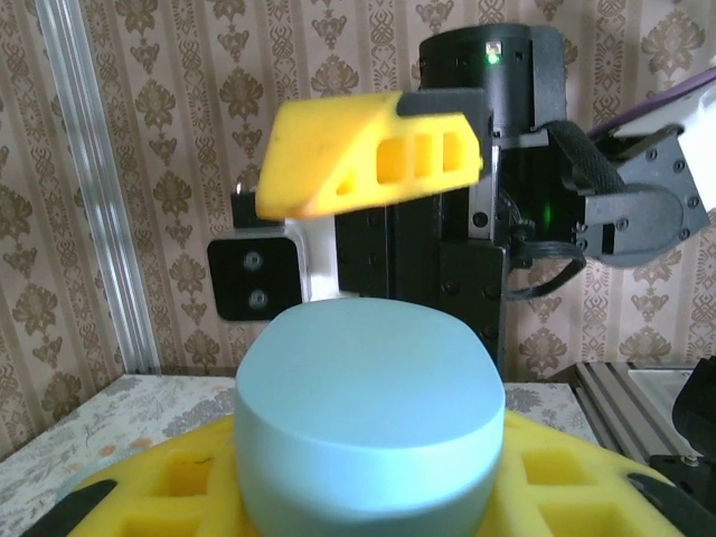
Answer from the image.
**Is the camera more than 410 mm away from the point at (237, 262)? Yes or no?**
No

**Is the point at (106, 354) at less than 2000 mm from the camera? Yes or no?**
Yes

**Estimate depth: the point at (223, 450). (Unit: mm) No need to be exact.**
70 mm

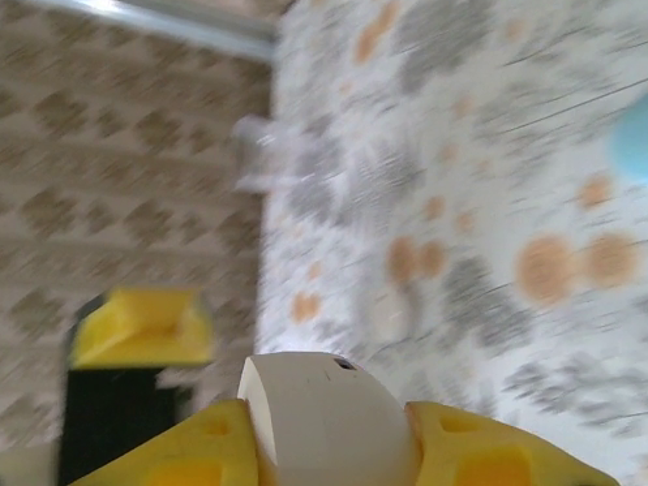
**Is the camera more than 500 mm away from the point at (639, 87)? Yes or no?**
No

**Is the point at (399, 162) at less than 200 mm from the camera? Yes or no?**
No

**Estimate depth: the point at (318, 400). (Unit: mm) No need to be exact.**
81 mm

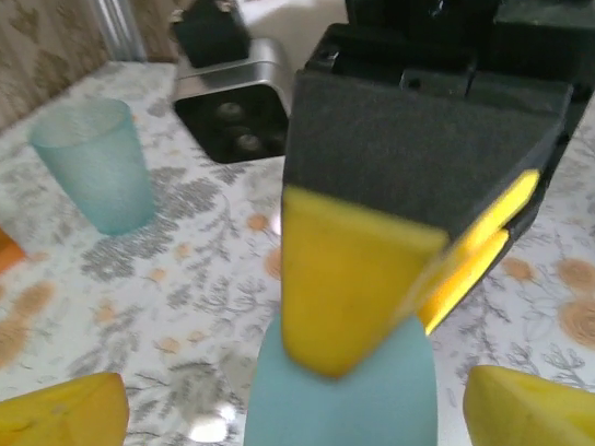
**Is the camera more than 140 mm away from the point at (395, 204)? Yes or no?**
No

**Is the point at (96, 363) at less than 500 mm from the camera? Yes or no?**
Yes

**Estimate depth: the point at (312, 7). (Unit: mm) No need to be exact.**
138 mm

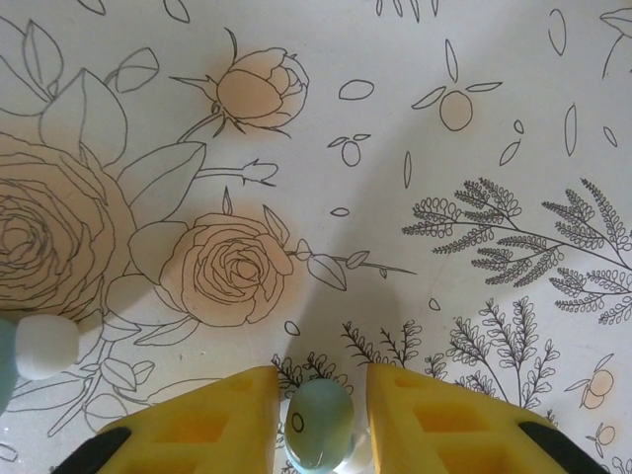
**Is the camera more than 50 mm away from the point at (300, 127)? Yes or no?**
Yes

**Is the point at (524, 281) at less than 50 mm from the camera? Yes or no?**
No

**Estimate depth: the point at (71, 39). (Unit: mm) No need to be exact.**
71 mm

